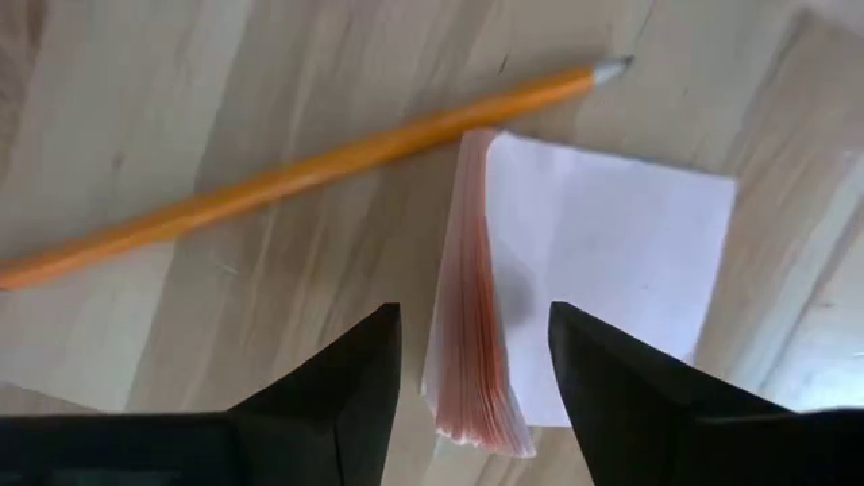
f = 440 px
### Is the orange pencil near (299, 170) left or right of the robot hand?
left

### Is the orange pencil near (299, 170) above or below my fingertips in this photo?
above

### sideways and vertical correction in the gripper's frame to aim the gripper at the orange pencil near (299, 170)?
left by 4.7 cm and up by 3.4 cm

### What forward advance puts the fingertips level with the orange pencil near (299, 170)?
1.5 cm

